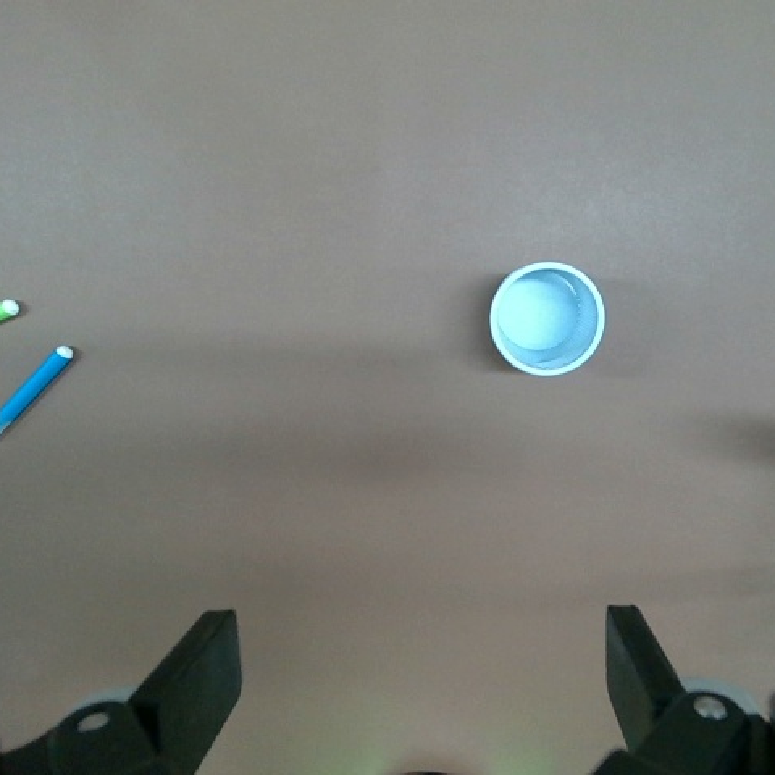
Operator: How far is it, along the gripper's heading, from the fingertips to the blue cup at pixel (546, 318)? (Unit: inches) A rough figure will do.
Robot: 17 in
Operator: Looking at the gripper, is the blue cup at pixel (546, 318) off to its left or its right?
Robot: right
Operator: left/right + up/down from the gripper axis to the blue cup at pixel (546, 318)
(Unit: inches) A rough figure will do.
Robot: right: 4 in, then up: 3 in
